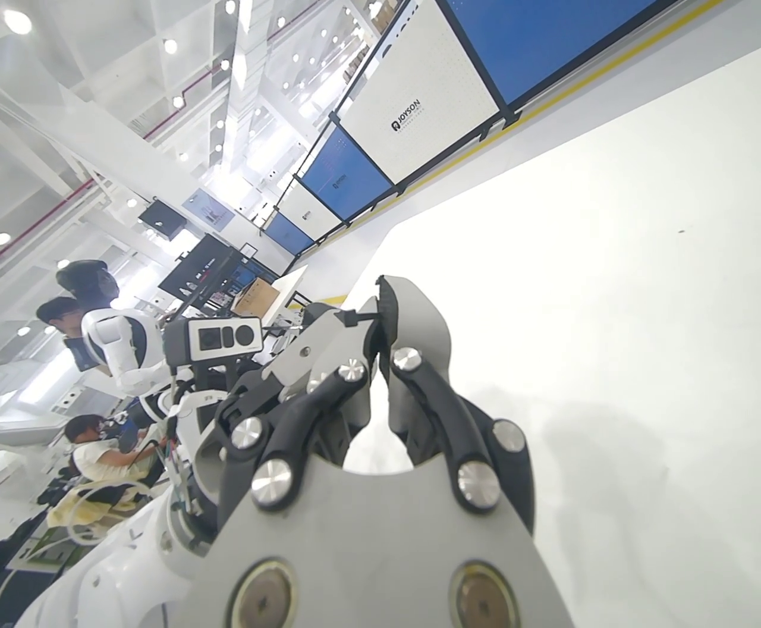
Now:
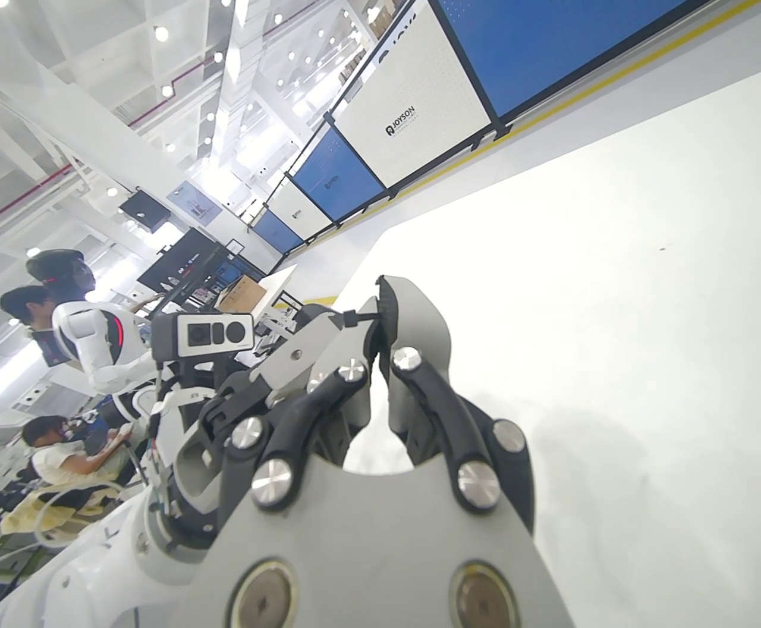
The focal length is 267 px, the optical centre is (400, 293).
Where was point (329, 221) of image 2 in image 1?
[339, 220]
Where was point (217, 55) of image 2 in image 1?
[224, 62]
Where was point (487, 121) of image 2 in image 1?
[495, 109]
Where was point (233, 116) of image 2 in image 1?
[242, 122]
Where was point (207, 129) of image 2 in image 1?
[218, 137]
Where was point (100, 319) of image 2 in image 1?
[124, 325]
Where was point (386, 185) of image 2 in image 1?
[394, 182]
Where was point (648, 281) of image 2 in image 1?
[665, 266]
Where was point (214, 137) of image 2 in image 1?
[224, 144]
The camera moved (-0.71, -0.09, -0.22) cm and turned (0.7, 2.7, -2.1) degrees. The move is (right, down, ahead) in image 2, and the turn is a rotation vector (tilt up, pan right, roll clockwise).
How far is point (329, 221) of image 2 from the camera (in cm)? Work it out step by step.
Match in image 1: (339, 220)
Lens distortion: small
Corrected for the turn = (339, 220) rotated by (-0.7, -2.7, 2.1) degrees = (329, 220)
Parallax in y = 220 − 221 = -1 px, too small to triangulate
Estimated depth ≈ 392.4 cm
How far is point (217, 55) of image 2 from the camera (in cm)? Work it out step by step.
Match in image 1: (224, 62)
Lens distortion: small
Corrected for the turn = (224, 62) rotated by (-0.7, -2.7, 2.1) degrees = (216, 54)
Parallax in x = 216 − 217 = -1 px, too small to triangulate
Estimated depth ≈ 387.1 cm
